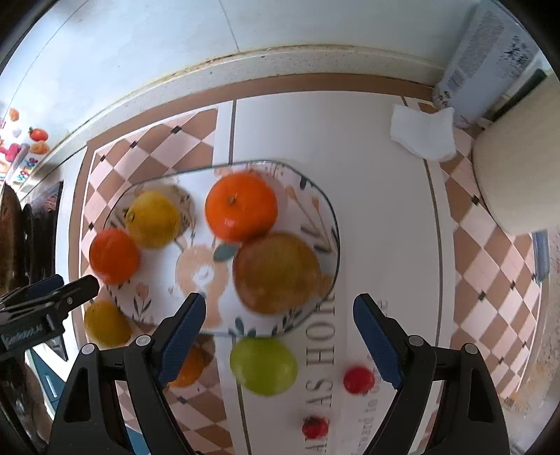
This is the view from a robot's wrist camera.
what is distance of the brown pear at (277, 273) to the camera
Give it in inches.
~5.3 in
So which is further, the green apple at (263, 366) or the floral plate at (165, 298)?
the floral plate
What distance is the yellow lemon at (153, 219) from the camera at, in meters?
~0.169 m
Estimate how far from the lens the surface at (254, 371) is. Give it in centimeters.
~14.7 cm
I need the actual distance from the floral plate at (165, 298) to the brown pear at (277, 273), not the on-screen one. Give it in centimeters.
~14.6 cm
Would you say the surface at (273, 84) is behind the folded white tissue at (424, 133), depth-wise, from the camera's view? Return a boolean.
true
